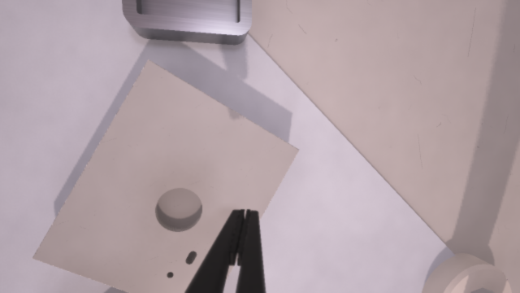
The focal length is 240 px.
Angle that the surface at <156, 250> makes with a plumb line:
90°
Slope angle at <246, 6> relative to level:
0°
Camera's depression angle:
76°
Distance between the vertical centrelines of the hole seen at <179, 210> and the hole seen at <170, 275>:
4 centimeters
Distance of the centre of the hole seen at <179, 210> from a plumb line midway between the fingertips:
4 centimeters
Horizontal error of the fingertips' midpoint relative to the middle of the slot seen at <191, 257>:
5 centimeters
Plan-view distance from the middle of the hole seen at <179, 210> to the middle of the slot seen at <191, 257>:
3 centimeters
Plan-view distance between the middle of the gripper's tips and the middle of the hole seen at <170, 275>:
7 centimeters
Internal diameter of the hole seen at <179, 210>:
3 centimeters
